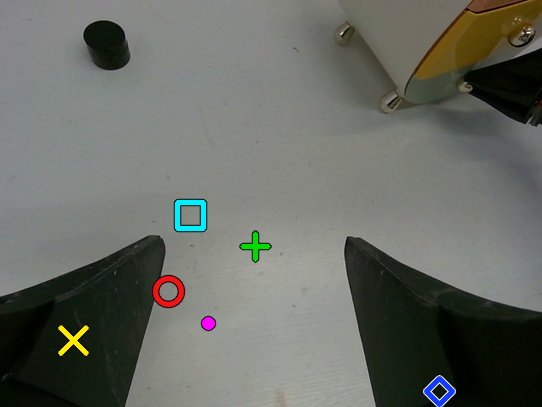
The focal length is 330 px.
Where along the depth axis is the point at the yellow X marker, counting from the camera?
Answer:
It's 82 mm away.
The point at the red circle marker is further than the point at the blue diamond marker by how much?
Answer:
It's 252 mm farther away.
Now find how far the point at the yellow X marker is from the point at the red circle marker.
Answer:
About 252 mm.
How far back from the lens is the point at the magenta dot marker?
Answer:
About 322 mm from the camera.
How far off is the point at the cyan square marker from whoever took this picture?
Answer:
Approximately 356 mm.
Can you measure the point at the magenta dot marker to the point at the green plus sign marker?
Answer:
Roughly 91 mm.
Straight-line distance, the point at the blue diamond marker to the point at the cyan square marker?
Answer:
Just about 308 mm.
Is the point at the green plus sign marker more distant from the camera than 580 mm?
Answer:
No
